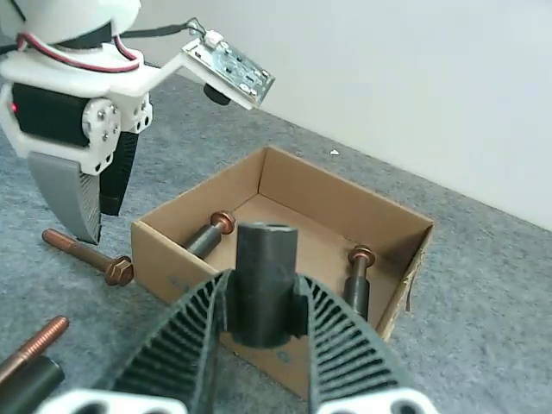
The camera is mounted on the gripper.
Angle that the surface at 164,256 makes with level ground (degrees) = 90
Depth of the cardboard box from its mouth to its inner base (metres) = 0.051
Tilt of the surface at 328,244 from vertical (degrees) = 88
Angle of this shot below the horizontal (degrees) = 36
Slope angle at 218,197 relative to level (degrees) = 88
